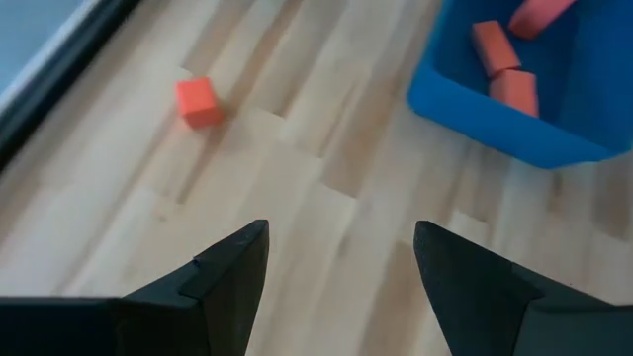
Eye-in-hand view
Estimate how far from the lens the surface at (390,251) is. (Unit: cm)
27.7 centimeters or so.

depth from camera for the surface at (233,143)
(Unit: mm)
Depth: 286 millimeters.

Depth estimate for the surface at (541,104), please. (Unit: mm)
About 343 millimeters from the camera.

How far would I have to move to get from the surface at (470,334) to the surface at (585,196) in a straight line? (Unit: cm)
Estimated: 33.5 centimeters.

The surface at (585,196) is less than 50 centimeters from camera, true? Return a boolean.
true

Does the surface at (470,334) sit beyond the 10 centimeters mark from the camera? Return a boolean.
false

